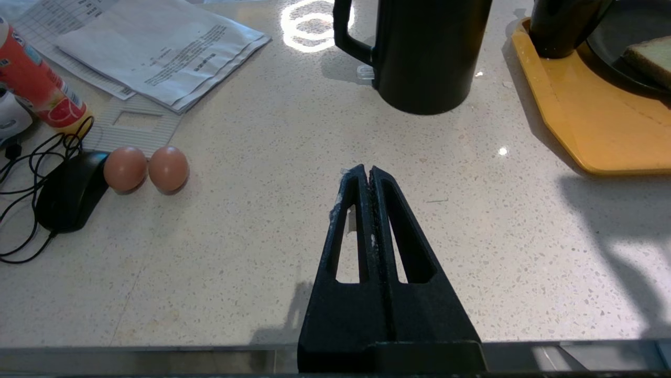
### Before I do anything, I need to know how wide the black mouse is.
roughly 6.8 cm

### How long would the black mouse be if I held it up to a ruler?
roughly 10.5 cm

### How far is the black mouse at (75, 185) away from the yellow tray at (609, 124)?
roughly 66.1 cm

